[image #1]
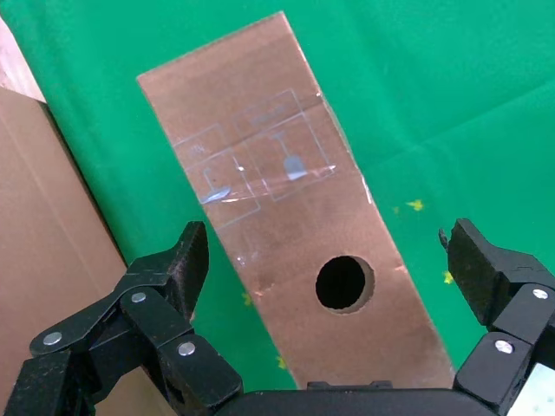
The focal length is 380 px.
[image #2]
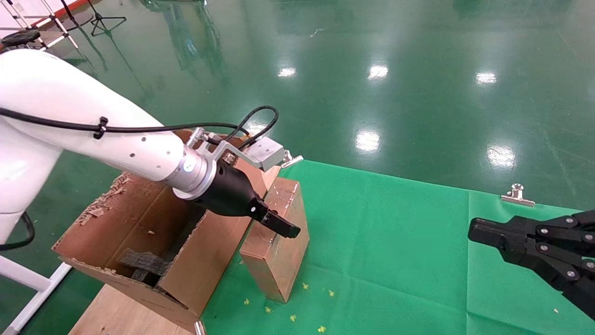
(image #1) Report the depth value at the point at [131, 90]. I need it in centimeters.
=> 45.4 centimeters.
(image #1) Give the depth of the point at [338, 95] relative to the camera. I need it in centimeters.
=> 44.4 centimeters.
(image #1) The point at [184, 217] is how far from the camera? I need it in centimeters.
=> 47.7 centimeters.
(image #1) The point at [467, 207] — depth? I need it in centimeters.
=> 42.6 centimeters.
